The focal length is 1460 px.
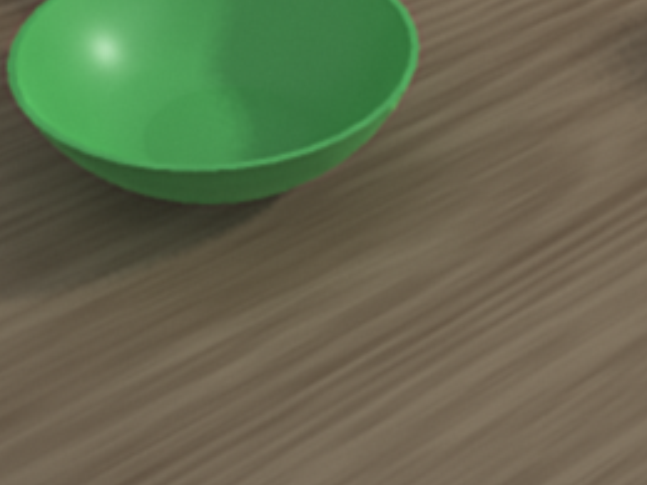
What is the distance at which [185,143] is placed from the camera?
1.992 ft

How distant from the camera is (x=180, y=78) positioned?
640mm

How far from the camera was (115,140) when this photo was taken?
1.991ft

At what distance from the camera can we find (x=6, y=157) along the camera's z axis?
610 millimetres

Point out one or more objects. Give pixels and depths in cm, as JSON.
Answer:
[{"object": "bowl", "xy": [215, 70], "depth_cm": 64.3}]

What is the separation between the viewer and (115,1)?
2.075 feet
